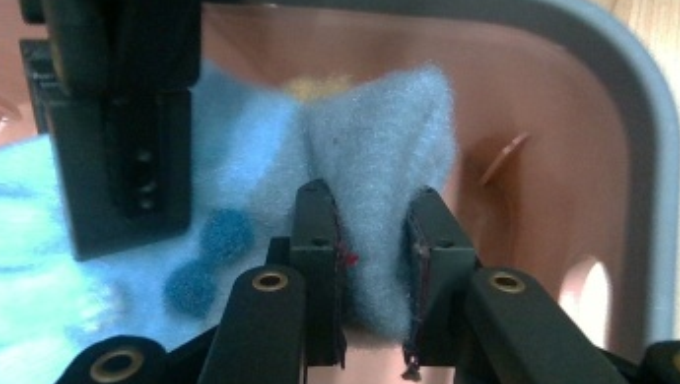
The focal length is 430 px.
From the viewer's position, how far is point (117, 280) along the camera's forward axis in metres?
0.092

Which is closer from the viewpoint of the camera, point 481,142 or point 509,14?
point 509,14

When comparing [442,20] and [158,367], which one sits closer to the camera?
[158,367]

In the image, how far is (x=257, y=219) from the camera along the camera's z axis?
100mm

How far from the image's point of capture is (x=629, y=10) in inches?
7.25

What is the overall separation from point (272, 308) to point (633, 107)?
0.086m

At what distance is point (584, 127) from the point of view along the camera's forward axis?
0.362ft

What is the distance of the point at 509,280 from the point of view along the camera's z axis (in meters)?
0.072

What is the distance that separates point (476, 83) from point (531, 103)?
17 mm

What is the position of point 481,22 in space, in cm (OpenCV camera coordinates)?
(3.5, -4.2, 10.9)

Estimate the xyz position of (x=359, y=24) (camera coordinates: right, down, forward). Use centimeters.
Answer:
(0.5, -4.5, 11.6)

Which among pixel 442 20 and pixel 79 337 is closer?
pixel 79 337

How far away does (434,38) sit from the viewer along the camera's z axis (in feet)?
0.382

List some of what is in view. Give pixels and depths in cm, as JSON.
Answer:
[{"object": "blue glove", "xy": [369, 152], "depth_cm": 8.8}]

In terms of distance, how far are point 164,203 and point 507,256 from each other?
123mm

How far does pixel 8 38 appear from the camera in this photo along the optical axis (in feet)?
0.510

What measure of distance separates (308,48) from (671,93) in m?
0.084

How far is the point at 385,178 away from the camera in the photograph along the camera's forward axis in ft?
0.280
